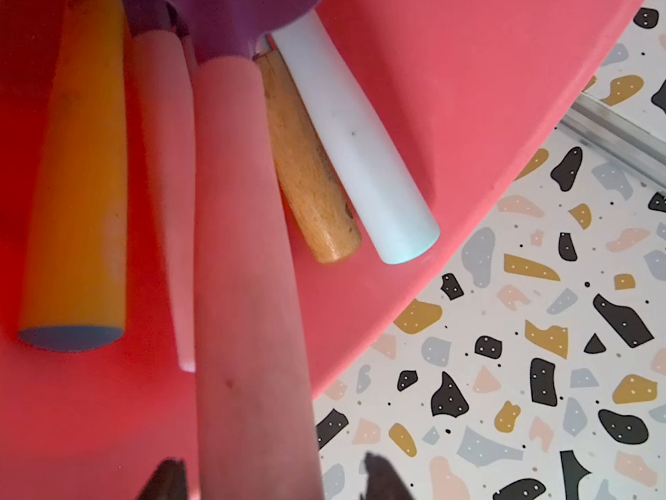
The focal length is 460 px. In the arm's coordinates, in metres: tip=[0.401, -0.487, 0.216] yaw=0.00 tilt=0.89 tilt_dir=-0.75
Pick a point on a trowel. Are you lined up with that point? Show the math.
Trowel: pixel (246, 333)
Where the gripper would land, going straight down: (128, 285)
Gap right in the image ≈ 0.012 m
Gap up in the image ≈ 0.015 m (measured in the arm's xy plane; from this camera angle, the point appears below the landing spot)
Image right, in the arm's axes = (cos(yaw), sin(yaw)) = (cos(0.00), sin(0.00)) = (1.000, 0.000)
Image up, in the arm's axes = (-sin(yaw), cos(yaw)) = (0.000, 1.000)
Move = gap right × image right + gap up × image up = 0.012 × (1.000, 0.000) + 0.015 × (0.000, 1.000) = (0.012, 0.015) m
New position = tip + move = (0.401, -0.487) + (0.012, 0.015) = (0.413, -0.472) m
Length of the move = √(0.012² + 0.015²) = 0.019 m
Lined up (within 0.02 m)? 0.019 < 0.02, so yes
